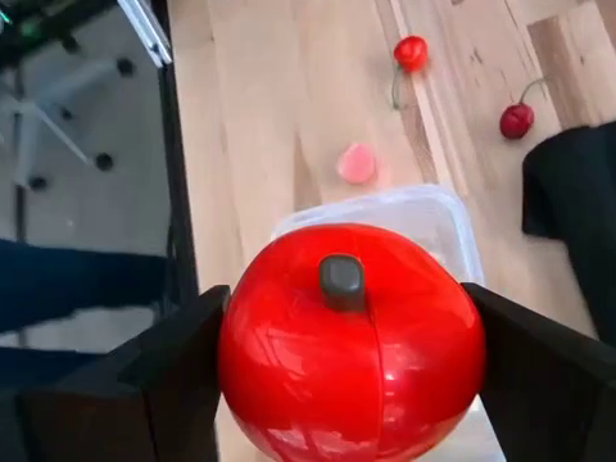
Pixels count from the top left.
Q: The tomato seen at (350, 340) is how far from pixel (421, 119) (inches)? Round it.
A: About 11 inches.
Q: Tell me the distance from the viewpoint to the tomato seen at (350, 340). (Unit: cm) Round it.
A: About 8 centimeters.
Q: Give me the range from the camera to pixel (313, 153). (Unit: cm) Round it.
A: About 36 centimeters.
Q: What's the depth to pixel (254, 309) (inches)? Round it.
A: About 3 inches.
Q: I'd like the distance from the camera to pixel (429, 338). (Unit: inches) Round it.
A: About 3 inches.
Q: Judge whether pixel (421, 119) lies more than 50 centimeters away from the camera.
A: No.
